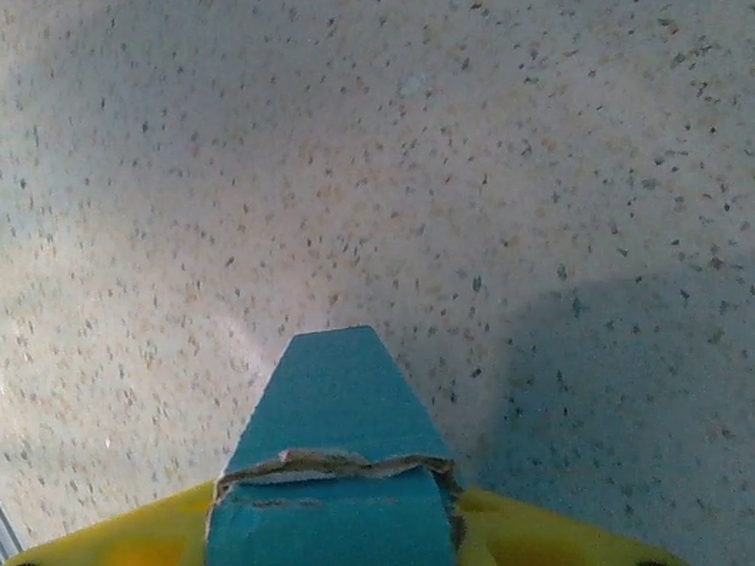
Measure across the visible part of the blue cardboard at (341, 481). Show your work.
Physical size ≈ 3.0 cm
Edge pixels: (219, 481), (454, 481)
Apparent size = 454 - 219 = 235 px
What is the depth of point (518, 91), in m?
0.18
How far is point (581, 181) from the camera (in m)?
0.17
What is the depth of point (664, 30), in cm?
16.1
